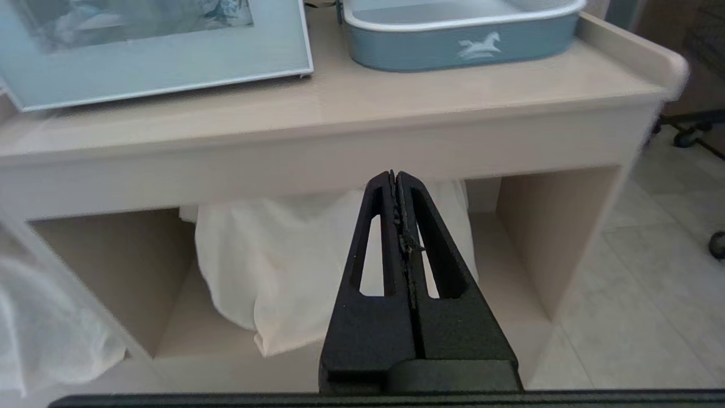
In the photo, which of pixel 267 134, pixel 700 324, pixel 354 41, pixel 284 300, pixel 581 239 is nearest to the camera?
pixel 267 134

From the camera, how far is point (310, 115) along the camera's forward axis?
0.420m

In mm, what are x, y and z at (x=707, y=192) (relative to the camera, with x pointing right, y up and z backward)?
(1392, 45, -1486)

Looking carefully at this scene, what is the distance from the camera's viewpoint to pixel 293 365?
0.779 metres

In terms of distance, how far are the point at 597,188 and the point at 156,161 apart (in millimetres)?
609

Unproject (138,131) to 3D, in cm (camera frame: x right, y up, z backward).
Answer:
(-26.5, 8.4, -42.4)

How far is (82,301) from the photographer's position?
0.602 meters

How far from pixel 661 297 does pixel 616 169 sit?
98.4cm

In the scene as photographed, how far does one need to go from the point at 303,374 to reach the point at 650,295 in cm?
114.3

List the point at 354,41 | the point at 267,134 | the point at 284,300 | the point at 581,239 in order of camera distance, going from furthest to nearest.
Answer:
the point at 284,300 → the point at 581,239 → the point at 354,41 → the point at 267,134

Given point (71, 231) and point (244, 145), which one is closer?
point (244, 145)

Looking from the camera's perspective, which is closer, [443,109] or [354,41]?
[443,109]

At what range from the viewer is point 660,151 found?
1.671m

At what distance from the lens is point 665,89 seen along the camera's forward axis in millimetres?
402

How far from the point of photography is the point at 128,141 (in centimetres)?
40.8

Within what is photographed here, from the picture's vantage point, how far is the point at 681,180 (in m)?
1.536

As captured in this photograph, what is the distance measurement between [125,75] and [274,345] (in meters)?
0.526

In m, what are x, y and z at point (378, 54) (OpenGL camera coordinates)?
(0.018, 0.203, -0.496)

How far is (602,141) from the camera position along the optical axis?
0.456 m

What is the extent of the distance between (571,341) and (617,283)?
0.974 ft

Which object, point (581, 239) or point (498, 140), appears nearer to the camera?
point (498, 140)

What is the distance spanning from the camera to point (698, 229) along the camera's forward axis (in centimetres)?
136.5

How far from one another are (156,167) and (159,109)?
87 mm
